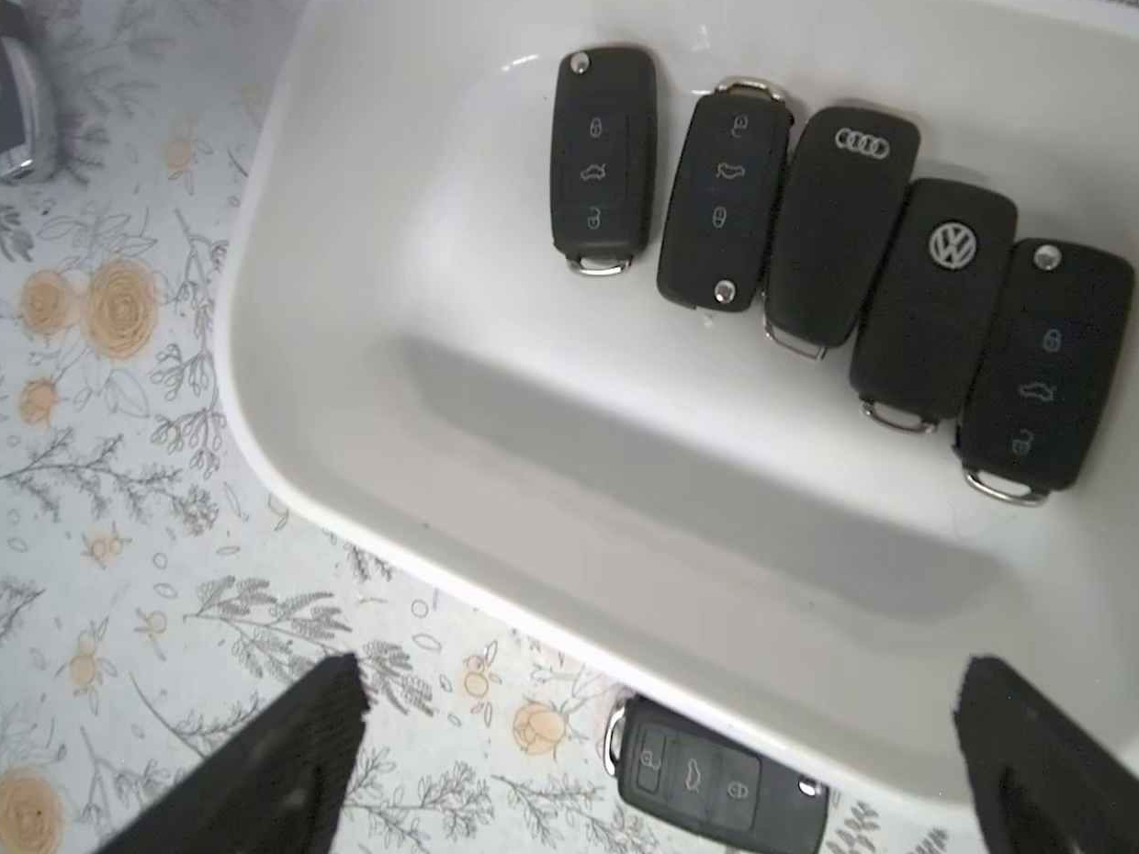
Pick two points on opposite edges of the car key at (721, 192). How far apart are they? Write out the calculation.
True size ≈ 3.2 cm
Edge pixels: (674, 183), (776, 204)
Apparent size = sqrt((776 - 674)^2 + (204 - 183)^2) = 104 px
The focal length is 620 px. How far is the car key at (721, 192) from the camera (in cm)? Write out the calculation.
Depth = focal length * true size / apparent size = 620 * 3.2 / 104 = 19.1 cm
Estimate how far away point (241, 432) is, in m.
0.167
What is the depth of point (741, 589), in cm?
19.6
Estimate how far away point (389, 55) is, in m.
0.186
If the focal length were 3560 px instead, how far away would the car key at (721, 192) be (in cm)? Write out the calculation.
Depth = focal length * true size / apparent size = 3560 * 3.2 / 104 = 109.5 cm
